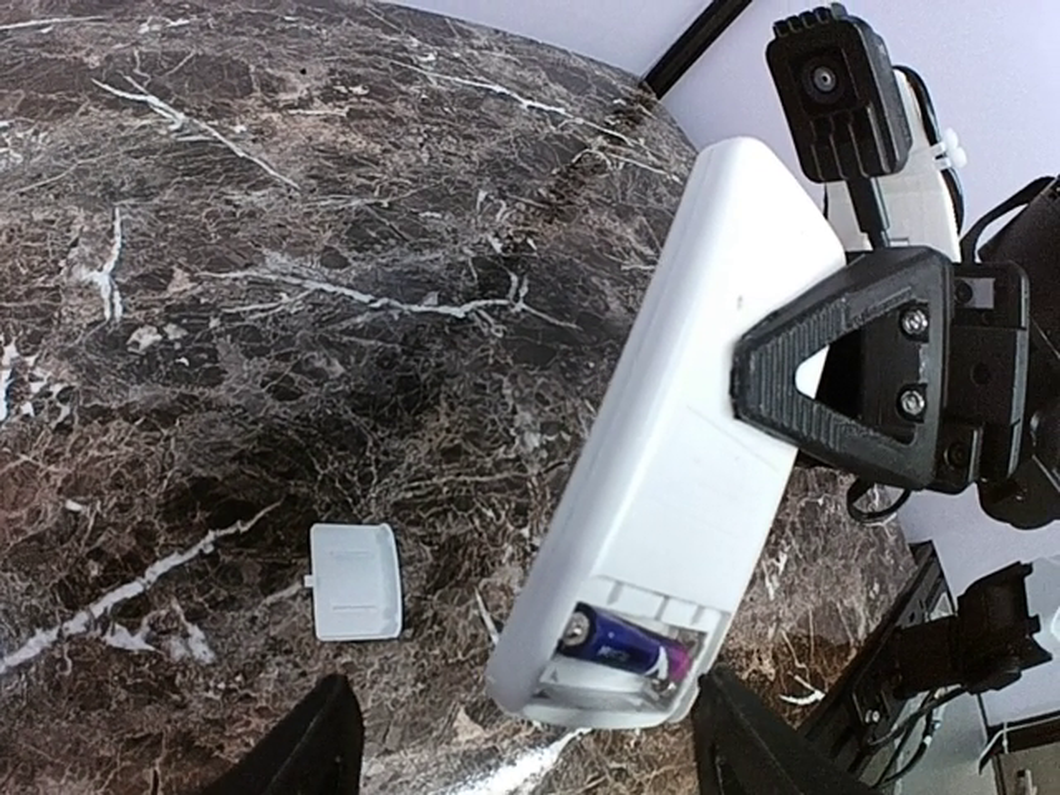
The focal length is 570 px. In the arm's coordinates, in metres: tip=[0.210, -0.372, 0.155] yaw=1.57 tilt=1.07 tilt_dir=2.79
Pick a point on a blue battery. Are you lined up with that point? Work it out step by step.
Blue battery: pixel (602, 638)
Going straight down, the gripper lands at: (524, 701)
Offset right in the picture ≈ 0.011 m
Offset up in the picture ≈ 0.011 m
Picture right, in the arm's axes = (cos(yaw), sin(yaw)) = (cos(1.57), sin(1.57)) = (0.001, 1.000)
Picture up, in the arm's axes = (-sin(yaw), cos(yaw)) = (-1.000, 0.001)
Move = offset right · picture right + offset up · picture up = 0.011 · (0.001, 1.000) + 0.011 · (-1.000, 0.001) = (-0.011, 0.011) m
Target = tip + move = (0.210, -0.372) + (-0.011, 0.011) = (0.199, -0.361) m
Distance to move = √((-0.011)² + 0.011²) = 0.016 m
Lined up (within 0.02 m)? 0.016 < 0.02, so yes
